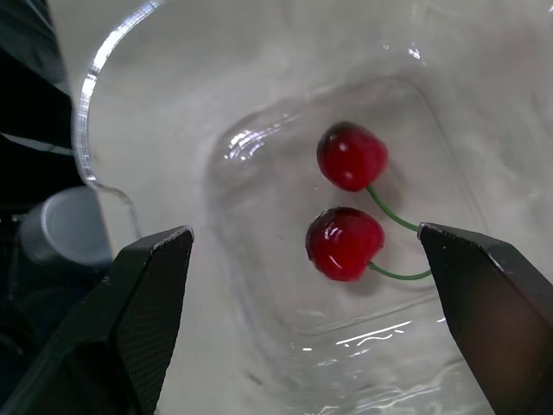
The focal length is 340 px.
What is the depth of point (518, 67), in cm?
14.1
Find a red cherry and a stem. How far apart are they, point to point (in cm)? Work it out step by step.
Red cherry: at (344, 238), depth ≈ 14.7 cm
Stem: at (378, 202), depth ≈ 15.6 cm
Offset in the image plane ≈ 2.3 cm
Depth offset = 15.6 - 14.7 = 0.9 cm
Total distance = sqrt(offset in the image plane^2 + depth offset^2) = sqrt(2.3^2 + 0.9^2) = 2.5 cm
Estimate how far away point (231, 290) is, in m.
0.17
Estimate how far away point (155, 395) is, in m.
0.07
